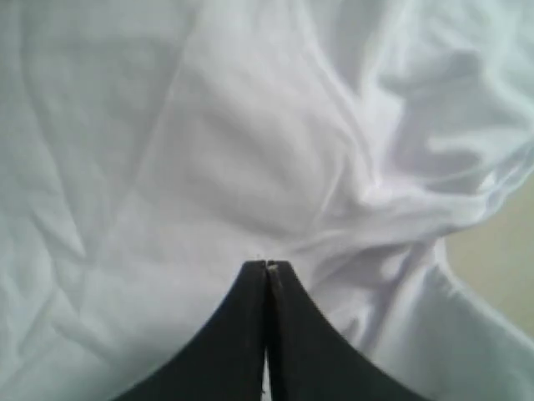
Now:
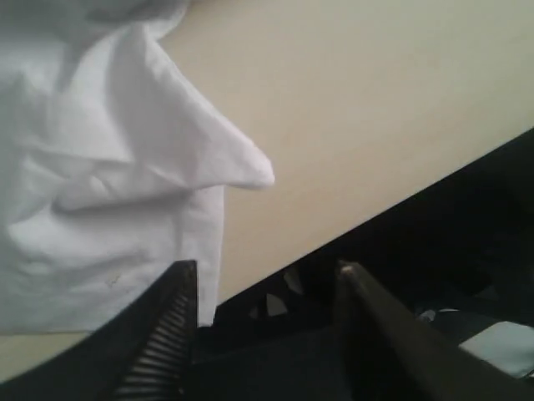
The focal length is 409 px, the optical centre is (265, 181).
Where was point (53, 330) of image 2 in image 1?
out of view
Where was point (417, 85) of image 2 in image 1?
out of view
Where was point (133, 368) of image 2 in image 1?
on the gripper
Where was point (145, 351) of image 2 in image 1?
on the gripper
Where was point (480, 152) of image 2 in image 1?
out of view
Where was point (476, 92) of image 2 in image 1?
out of view
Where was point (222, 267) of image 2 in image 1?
out of view
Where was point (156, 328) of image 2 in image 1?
on the gripper
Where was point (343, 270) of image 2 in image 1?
on the gripper
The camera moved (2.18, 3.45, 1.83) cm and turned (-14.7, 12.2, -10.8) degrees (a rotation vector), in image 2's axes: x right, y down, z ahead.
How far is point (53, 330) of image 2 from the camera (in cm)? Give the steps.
Same point in image 1: out of view, so can't triangulate
Estimated depth ≈ 21.4 cm
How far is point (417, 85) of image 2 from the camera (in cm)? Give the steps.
Same point in image 1: out of view, so can't triangulate
Estimated depth ≈ 22.6 cm
